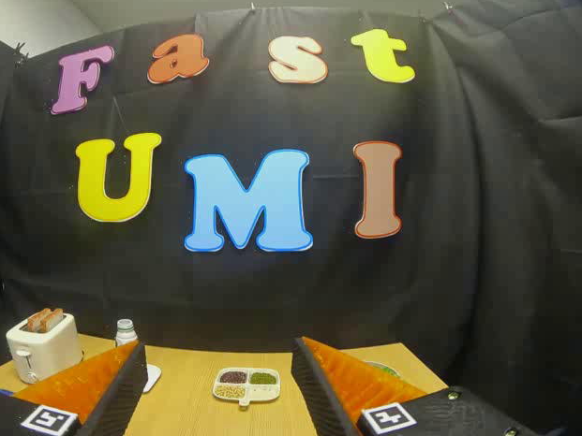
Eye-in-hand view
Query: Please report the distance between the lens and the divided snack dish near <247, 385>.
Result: About 65.0 cm from the camera.
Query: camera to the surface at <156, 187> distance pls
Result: 90.0 cm or so.
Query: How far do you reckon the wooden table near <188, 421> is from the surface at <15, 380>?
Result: They're about 49.5 cm apart.
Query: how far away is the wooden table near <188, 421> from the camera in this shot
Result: Around 48.1 cm.
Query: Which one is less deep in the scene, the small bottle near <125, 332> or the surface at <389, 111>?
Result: It's the small bottle near <125, 332>.
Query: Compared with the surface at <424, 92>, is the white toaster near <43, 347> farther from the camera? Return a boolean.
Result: false
